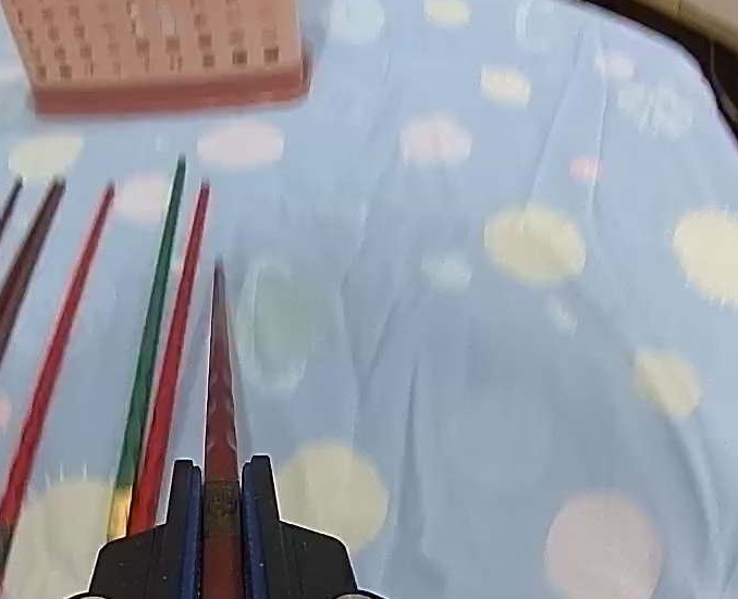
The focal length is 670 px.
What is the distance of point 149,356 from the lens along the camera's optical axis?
0.275 meters

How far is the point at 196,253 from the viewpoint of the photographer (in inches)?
12.49

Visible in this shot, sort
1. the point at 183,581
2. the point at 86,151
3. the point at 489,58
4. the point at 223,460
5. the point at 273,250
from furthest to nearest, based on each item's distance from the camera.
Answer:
1. the point at 489,58
2. the point at 86,151
3. the point at 273,250
4. the point at 223,460
5. the point at 183,581

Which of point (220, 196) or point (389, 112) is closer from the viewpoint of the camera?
point (220, 196)

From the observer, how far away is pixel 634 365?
273 millimetres

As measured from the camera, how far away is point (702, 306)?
29.9cm

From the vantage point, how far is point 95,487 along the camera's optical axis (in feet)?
0.770

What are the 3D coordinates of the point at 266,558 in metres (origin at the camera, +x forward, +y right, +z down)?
(0.086, -0.013, 0.035)

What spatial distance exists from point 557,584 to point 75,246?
0.272 m

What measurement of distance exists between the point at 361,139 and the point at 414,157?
3.3 centimetres

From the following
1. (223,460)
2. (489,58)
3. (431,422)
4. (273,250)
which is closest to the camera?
(223,460)

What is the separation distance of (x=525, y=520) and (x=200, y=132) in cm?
28.1

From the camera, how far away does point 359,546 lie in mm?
227

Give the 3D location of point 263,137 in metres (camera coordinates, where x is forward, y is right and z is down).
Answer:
(0.381, -0.059, -0.094)

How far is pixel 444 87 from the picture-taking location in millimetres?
415

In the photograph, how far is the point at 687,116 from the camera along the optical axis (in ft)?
1.294

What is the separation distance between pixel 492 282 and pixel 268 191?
0.127m

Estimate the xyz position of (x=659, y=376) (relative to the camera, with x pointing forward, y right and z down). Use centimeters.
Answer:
(27.0, 12.6, 3.1)

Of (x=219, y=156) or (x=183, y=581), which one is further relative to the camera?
(x=219, y=156)

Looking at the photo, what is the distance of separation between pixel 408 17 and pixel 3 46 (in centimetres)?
32.1

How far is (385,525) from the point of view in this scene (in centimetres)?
23.3

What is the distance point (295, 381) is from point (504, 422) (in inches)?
3.37

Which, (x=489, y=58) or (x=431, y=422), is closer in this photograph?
(x=431, y=422)
